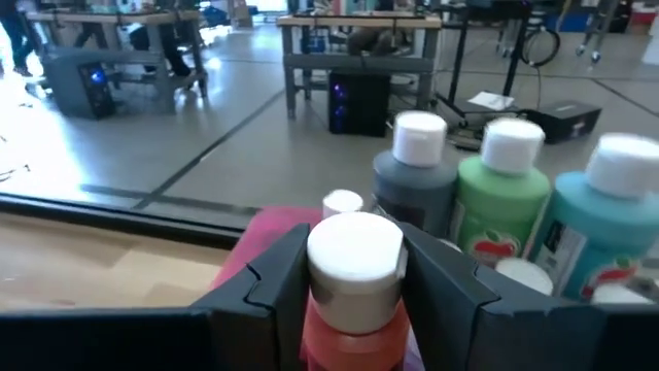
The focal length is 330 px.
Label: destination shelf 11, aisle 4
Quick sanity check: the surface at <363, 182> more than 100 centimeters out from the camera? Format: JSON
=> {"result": true}
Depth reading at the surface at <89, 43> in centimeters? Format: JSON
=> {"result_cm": 312}
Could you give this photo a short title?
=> Gripper Among the Paints
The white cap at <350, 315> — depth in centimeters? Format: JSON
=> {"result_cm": 8}
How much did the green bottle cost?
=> The photo can't tell me that.
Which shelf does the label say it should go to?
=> Shelf 11
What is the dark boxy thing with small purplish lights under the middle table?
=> A computer tower, by the look of it
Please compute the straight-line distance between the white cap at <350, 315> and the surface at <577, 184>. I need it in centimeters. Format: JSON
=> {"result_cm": 16}
